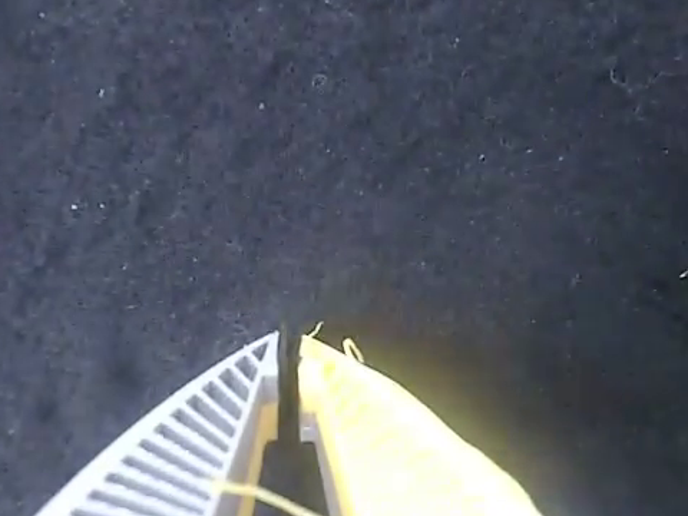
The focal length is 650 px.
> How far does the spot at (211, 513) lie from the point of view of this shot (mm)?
83 millimetres
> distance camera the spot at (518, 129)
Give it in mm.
143 millimetres
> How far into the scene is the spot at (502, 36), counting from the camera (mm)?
144 millimetres
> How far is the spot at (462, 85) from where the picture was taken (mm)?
143 millimetres
